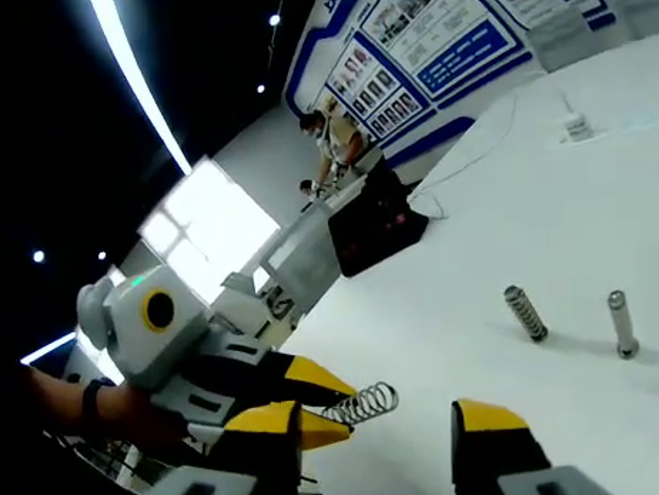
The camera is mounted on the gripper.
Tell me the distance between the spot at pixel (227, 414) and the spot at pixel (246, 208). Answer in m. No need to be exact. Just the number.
4.6
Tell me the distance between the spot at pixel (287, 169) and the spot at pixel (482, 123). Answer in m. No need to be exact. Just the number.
4.1
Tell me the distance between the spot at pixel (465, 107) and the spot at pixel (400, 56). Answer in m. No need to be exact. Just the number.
0.8
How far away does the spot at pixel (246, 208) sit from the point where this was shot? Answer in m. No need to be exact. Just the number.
4.5
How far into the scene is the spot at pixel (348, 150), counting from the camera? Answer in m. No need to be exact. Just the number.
2.2
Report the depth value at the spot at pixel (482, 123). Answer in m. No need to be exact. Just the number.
0.8
